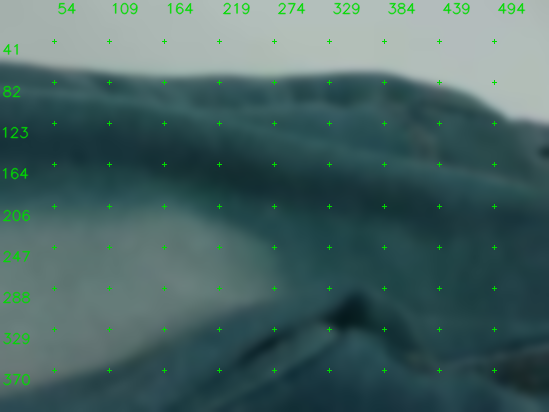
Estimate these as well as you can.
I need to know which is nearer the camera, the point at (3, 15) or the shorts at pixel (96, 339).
the shorts at pixel (96, 339)
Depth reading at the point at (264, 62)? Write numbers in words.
five hundred eighty-one millimetres
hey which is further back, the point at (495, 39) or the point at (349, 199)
the point at (495, 39)
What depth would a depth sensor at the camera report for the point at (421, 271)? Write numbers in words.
four hundred seventy-two millimetres
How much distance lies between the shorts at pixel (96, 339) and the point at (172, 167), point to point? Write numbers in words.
eighty-seven millimetres
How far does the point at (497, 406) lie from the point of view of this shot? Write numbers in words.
three hundred ninety-nine millimetres
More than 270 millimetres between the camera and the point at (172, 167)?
yes
